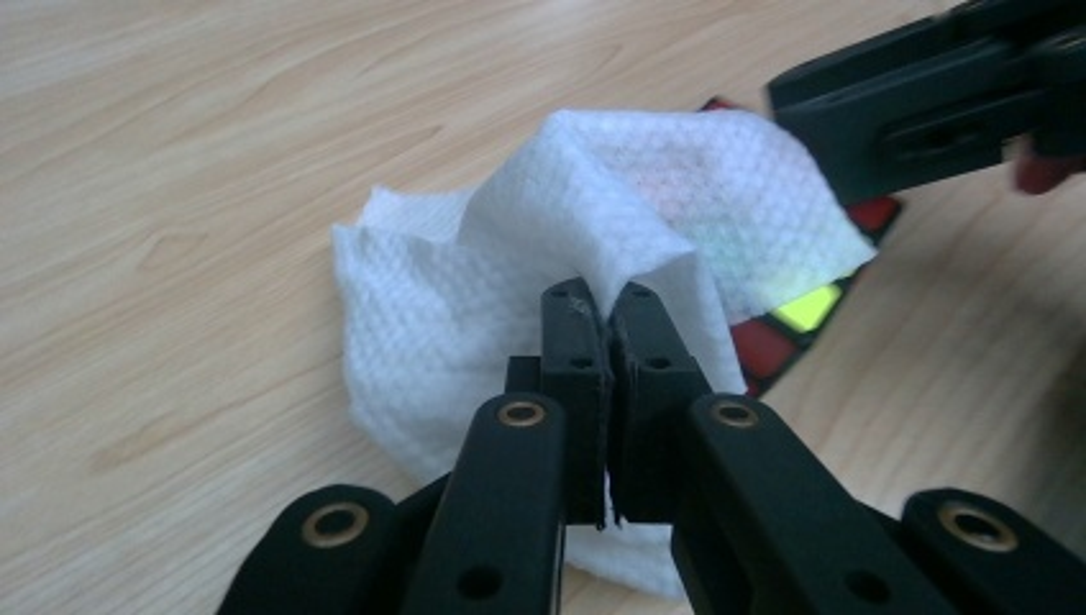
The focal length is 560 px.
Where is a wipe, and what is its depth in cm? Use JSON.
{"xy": [677, 201], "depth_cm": 12.2}
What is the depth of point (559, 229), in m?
0.096
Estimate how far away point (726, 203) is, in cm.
11.9
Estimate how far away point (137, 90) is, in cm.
21.5
